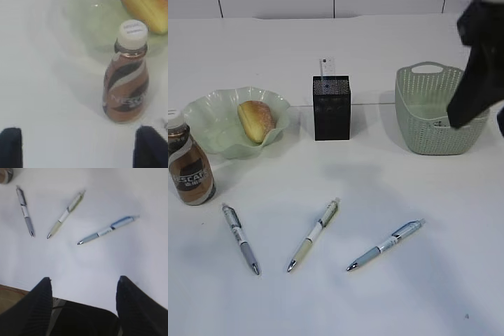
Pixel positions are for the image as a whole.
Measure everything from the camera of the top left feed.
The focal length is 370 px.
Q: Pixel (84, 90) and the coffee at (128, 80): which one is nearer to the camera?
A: the coffee at (128, 80)
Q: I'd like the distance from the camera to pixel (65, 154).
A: 484 millimeters
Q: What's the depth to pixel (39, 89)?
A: 544 millimeters
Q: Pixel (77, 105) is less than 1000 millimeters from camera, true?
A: yep
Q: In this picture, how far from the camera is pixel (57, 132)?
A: 503 millimeters
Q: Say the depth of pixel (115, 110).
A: 480 millimeters
